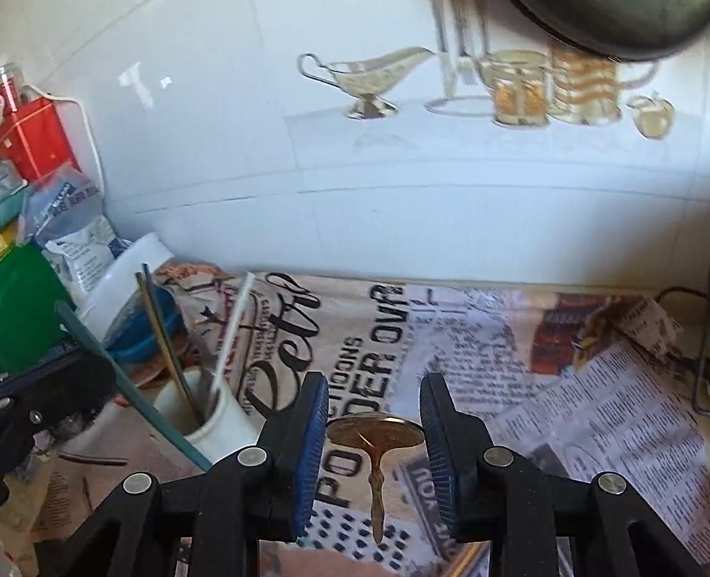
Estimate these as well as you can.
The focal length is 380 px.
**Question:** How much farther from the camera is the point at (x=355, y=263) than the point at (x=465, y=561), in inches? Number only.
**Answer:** 9.3

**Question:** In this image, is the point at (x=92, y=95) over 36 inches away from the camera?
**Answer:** no

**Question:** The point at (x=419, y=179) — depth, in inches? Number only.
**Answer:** 15.1

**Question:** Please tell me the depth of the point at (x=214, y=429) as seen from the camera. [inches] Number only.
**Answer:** 12.3

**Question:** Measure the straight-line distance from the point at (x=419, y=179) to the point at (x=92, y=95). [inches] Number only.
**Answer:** 19.2

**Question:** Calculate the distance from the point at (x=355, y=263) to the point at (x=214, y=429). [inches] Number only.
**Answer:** 10.5

